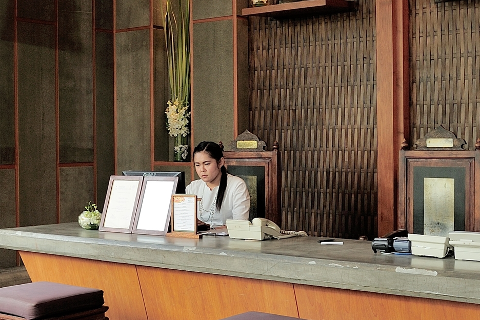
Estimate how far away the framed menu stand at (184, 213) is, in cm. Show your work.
Endpoints: (183, 194), (183, 237)
Actual size ≈ 22.3 cm
Size in pixels = 237 - 194 = 43 px
Focal length ≈ 850 px
Depth = focal length · actual size / size in pixels = 850 · 22.3 / 43 = 440.8 cm
